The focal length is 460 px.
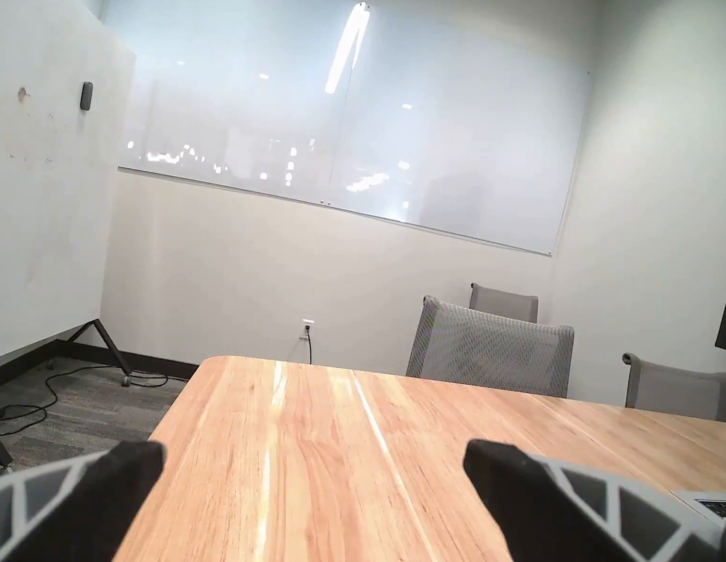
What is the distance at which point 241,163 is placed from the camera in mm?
2768

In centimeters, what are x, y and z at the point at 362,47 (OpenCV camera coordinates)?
(0.6, -142.1, 280.1)

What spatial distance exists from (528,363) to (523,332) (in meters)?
0.09

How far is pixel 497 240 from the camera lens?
3.01 m

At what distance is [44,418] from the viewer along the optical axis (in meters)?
1.90

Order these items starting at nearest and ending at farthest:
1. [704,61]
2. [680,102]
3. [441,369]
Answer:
1. [441,369]
2. [704,61]
3. [680,102]

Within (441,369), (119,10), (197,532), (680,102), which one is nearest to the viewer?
(197,532)

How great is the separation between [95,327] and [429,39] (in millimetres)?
2753

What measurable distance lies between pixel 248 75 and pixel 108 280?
1526mm

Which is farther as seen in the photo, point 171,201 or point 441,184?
point 441,184

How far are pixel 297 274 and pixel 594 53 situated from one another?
242.1 centimetres

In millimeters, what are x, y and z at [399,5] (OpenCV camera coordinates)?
(238, -1693, 2808)

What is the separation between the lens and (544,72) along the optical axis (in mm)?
2966

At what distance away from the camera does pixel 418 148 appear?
9.513 feet

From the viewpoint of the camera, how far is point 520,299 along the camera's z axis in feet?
9.69

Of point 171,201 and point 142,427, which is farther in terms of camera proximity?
point 171,201

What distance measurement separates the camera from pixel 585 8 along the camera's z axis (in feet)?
9.74

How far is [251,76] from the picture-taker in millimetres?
2732

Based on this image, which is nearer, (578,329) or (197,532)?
(197,532)

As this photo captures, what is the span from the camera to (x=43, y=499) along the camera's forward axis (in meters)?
0.07

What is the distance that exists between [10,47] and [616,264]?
289.5cm

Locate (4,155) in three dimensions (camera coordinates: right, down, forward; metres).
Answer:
(-1.303, -0.486, 1.489)

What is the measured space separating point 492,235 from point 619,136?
90.7 cm
